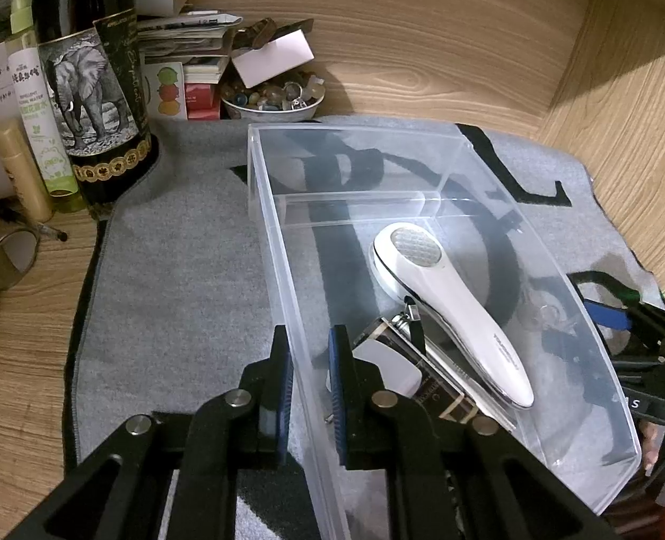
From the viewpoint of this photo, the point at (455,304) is 18.3cm away.
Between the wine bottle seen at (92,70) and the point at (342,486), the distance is 26.7cm.
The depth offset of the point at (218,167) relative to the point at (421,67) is -10.5cm.
